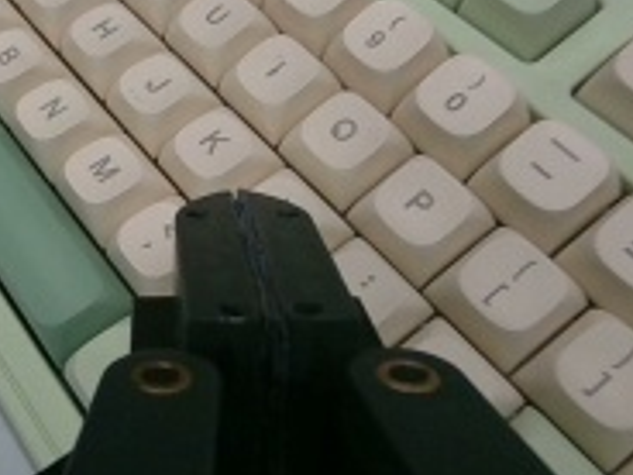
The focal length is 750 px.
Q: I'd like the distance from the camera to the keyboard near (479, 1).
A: 14.9 centimetres
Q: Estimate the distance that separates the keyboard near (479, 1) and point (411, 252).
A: 5.3 centimetres
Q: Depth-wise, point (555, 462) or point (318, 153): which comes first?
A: Point (555, 462)
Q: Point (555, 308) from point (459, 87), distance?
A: 4.1 centimetres
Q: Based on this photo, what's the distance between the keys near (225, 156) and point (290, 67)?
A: 2.3 centimetres
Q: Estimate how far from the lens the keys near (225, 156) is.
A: 13.6 centimetres
